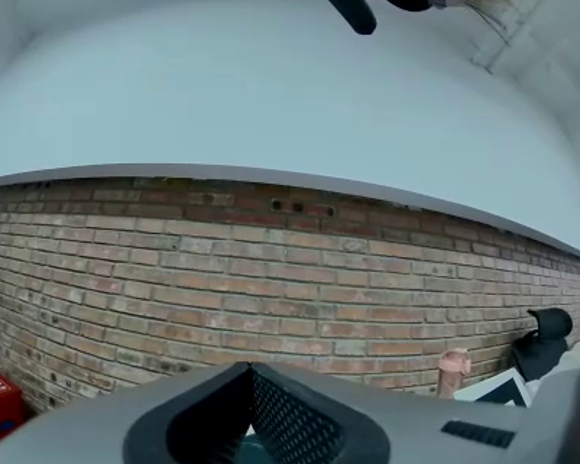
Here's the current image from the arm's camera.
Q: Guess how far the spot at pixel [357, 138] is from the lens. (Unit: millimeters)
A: The camera is 773 mm from the spot at pixel [357, 138].
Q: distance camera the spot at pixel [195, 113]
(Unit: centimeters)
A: The depth is 70.8 cm.
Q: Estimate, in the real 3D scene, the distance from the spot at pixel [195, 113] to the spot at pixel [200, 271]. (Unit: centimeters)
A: Around 57.5 cm, point to point.
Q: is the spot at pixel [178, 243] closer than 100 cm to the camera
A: yes
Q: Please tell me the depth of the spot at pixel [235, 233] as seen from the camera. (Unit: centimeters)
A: Close to 74.6 cm.
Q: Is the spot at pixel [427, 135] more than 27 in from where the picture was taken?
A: yes
